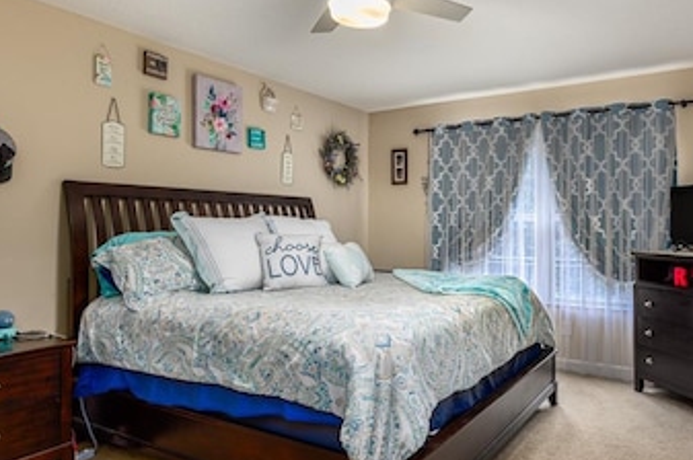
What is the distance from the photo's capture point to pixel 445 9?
2.25 metres

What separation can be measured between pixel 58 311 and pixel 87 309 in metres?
0.30

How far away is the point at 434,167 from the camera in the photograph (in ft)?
15.8

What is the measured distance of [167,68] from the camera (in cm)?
360

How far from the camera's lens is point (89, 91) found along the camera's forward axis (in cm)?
324

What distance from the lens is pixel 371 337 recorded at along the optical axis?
1892 millimetres

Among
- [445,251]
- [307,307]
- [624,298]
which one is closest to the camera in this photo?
[307,307]

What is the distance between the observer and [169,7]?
3003mm

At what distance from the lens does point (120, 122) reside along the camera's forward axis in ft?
11.1

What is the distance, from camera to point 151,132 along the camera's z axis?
140 inches

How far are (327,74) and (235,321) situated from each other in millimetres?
2547

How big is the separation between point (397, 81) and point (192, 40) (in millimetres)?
1652

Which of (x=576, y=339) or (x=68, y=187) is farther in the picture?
(x=576, y=339)

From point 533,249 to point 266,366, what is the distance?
301cm

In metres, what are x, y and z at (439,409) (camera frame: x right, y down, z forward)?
(0.40, 0.75, 2.08)

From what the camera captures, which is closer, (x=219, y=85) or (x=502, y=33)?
(x=502, y=33)

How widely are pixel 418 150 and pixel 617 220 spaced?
2.01 metres

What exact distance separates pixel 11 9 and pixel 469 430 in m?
3.18

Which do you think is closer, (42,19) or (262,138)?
(42,19)

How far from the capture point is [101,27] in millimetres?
3281

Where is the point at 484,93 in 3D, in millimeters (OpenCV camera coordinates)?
(1309, -1274, 4525)

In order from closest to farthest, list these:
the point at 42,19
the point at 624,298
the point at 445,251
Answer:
the point at 42,19 < the point at 624,298 < the point at 445,251

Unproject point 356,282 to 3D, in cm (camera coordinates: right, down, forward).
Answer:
(10, 34, 330)
